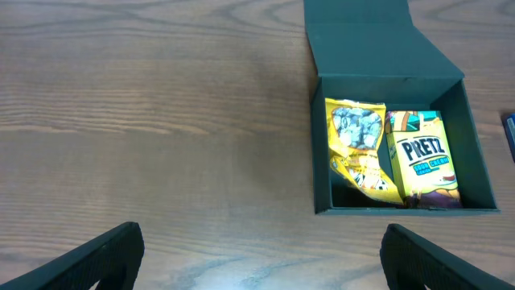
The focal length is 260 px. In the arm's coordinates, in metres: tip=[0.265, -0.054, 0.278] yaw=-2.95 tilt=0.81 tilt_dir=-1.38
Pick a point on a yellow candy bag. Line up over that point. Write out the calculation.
Yellow candy bag: at (355, 118)
Spot straight below the gripper: (259, 239)
Gap right in the image ≈ 0.140 m
Gap up in the image ≈ 0.169 m
Image right, in the arm's axes = (cos(yaw), sin(yaw)) = (cos(-2.95), sin(-2.95)) = (-0.982, -0.190)
Image up, in the arm's axes = (-sin(yaw), cos(yaw)) = (0.190, -0.982)
Move = gap right × image right + gap up × image up = 0.140 × (-0.982, -0.190) + 0.169 × (0.190, -0.982) = (-0.105, -0.193) m
New position = tip + move = (0.265, -0.054) + (-0.105, -0.193) = (0.160, -0.247) m
Distance to move = √((-0.105)² + (-0.193)²) = 0.220 m
Lined up before the move (within 0.02 m)? 0.220 ≥ 0.02, so no
